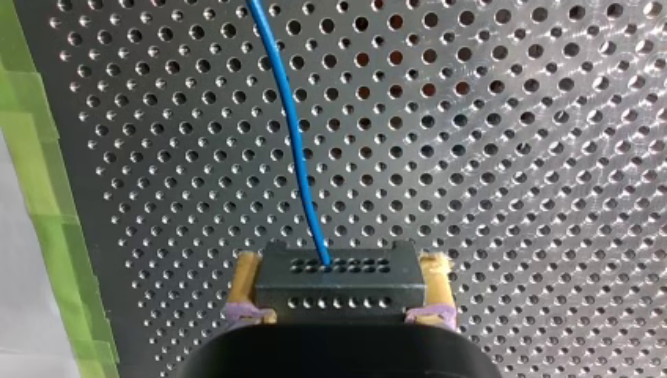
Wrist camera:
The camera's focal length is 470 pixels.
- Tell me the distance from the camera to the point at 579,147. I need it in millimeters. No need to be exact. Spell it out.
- Two hundred ninety-four millimetres
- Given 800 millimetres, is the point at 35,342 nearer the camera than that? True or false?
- True
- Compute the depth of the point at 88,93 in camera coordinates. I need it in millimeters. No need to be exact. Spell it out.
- Three hundred eleven millimetres
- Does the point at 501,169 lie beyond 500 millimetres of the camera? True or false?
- False
